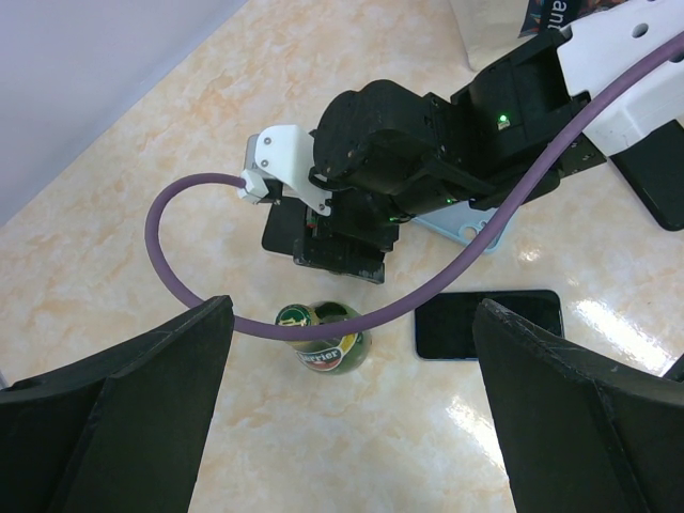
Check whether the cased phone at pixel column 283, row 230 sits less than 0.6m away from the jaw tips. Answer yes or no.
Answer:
yes
